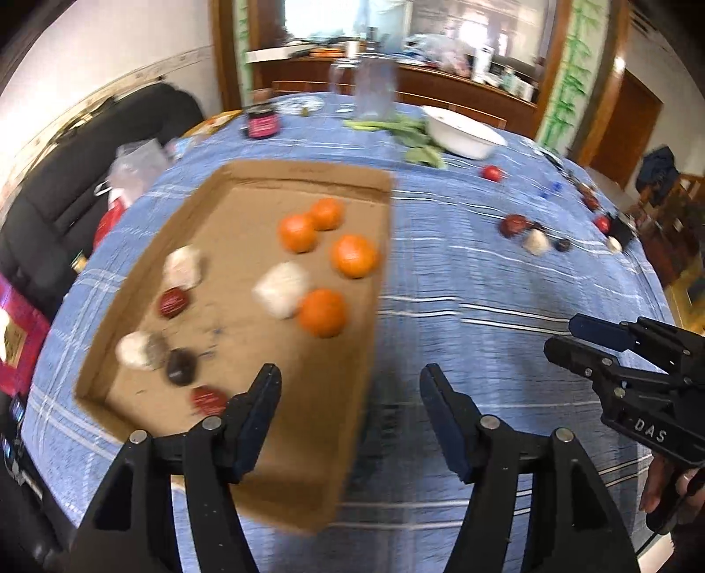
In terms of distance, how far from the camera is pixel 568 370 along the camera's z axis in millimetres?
182

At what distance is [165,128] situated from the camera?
80.1 cm

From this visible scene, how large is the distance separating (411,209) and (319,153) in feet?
0.58

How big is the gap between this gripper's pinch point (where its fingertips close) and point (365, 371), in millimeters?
24

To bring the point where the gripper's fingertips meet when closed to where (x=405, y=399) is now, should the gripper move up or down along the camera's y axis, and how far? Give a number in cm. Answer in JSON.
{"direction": "down", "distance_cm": 3.5}

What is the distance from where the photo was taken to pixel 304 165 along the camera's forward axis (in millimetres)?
269

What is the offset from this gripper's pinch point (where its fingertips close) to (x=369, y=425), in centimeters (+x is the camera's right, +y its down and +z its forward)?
(1.2, 4.8, 3.0)

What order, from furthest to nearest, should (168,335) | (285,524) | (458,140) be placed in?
(458,140)
(168,335)
(285,524)

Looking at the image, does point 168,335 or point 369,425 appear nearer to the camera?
point 369,425

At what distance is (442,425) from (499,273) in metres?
0.21

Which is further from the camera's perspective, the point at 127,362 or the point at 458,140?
the point at 458,140

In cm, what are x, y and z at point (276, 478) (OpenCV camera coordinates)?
(-4.6, 11.2, 13.6)

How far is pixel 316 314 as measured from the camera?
175mm

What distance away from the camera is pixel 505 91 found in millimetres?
651

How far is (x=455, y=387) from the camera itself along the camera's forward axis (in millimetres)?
176

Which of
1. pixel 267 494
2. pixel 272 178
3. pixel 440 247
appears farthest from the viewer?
pixel 272 178

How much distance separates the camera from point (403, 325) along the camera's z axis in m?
0.20

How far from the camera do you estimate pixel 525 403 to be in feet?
0.55

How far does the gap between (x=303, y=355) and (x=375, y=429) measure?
70 mm

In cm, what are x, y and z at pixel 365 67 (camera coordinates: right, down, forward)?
(2.5, -39.0, 33.7)

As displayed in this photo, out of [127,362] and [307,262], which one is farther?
[307,262]

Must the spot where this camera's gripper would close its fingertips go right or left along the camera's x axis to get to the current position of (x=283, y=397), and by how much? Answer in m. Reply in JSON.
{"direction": "left", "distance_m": 0.045}

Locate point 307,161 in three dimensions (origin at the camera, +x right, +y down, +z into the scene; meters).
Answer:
(-0.048, -0.147, 0.266)

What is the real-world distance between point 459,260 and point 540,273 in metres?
0.11

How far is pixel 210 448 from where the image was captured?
62mm

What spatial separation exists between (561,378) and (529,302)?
0.08 m

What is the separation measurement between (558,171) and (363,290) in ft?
1.88
